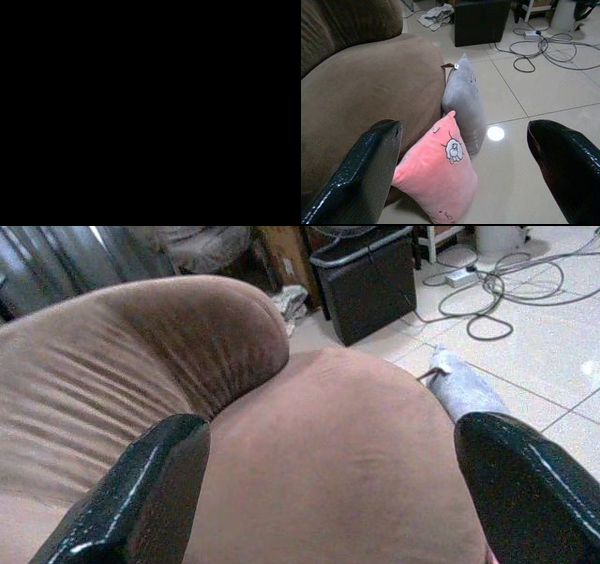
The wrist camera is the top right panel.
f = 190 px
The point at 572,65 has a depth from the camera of 1312 mm.
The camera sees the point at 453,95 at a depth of 628 mm.
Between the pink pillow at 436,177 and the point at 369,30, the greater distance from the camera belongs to the point at 369,30.
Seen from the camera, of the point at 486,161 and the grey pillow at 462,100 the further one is the point at 486,161.
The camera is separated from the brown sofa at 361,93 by 584 mm.
